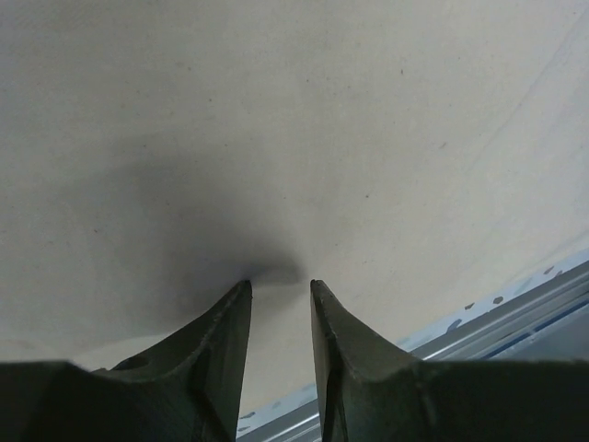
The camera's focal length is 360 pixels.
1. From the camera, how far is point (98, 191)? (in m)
0.10m
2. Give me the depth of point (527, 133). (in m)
0.17m
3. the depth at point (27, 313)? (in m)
0.11m
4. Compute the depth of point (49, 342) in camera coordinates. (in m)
0.13m
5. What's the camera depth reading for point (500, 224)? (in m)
0.21m
